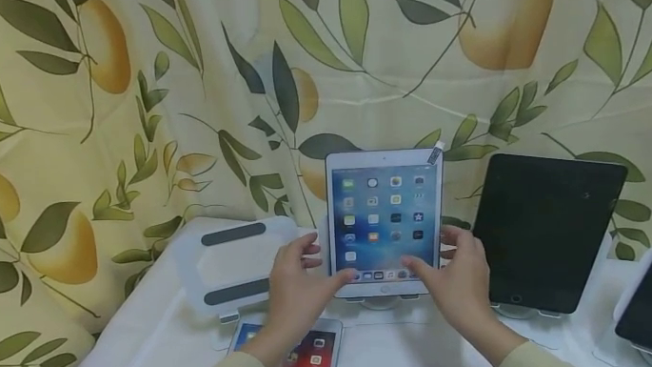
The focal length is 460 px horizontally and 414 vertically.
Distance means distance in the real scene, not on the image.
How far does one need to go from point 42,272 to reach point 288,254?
31.3cm

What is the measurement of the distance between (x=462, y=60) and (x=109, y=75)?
40.3 centimetres

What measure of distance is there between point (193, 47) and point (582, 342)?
24.58 inches

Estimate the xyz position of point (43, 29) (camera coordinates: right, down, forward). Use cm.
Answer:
(-27.0, -16.1, 45.8)

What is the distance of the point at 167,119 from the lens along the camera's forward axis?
698 millimetres

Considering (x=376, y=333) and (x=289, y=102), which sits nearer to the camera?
(x=376, y=333)

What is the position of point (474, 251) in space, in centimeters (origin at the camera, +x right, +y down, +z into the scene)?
(15.7, 8.0, 47.8)

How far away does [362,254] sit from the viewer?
55.1 centimetres

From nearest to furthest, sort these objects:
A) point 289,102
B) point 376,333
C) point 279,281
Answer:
point 279,281, point 376,333, point 289,102

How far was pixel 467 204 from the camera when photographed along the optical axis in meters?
0.663

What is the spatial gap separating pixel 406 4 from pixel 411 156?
173 millimetres

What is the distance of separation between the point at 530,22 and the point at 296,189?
1.241 feet

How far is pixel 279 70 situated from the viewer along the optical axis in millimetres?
603

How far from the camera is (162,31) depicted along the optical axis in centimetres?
61.0

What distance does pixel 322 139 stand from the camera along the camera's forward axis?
0.642m

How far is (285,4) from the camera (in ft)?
1.779

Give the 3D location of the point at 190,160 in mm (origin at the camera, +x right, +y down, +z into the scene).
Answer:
(-217, -39, 738)

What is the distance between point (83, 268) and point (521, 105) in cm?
59.6

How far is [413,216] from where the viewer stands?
1.776 feet

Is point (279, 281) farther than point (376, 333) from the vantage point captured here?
No

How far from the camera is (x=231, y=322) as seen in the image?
55.7cm

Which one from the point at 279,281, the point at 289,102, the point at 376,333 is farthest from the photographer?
the point at 289,102
